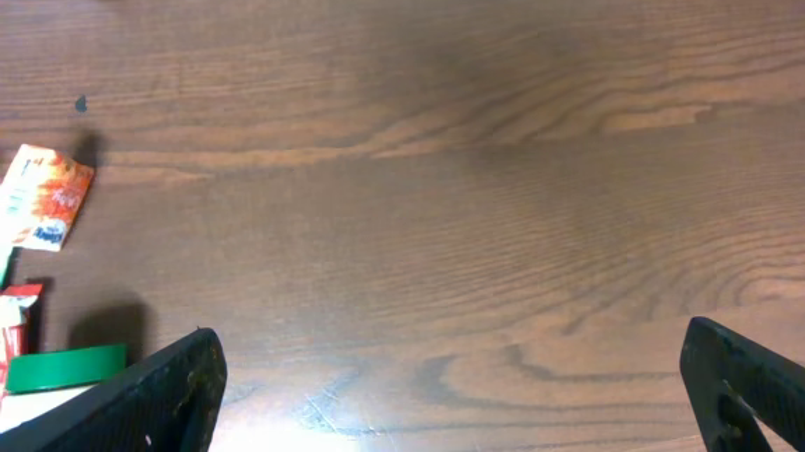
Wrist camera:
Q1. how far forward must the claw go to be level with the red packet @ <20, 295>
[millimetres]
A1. The red packet @ <20, 295> is 214 millimetres ahead.

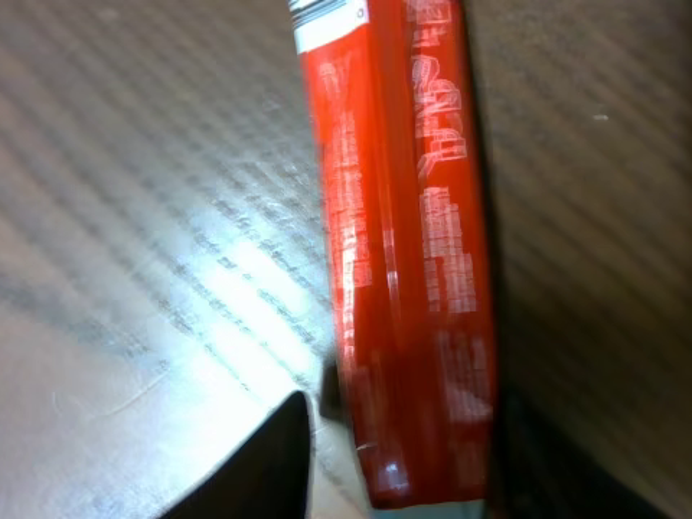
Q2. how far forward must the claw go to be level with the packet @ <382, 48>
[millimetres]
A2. The packet @ <382, 48> is 16 millimetres ahead.

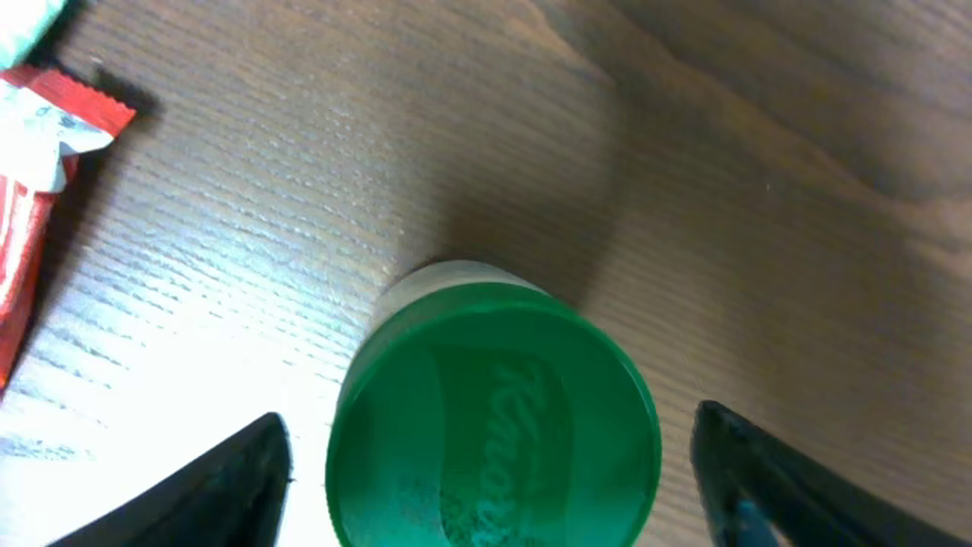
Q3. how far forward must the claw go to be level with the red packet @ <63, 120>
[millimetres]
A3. The red packet @ <63, 120> is 67 millimetres ahead.

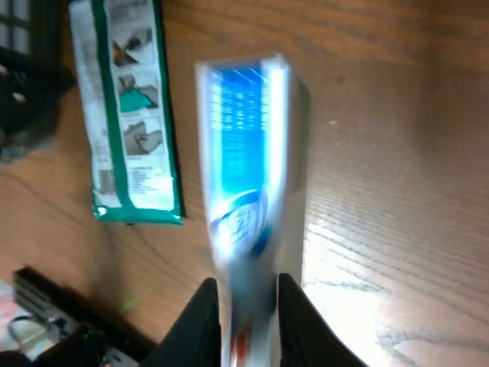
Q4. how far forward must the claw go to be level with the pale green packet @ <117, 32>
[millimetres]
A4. The pale green packet @ <117, 32> is 304 millimetres ahead.

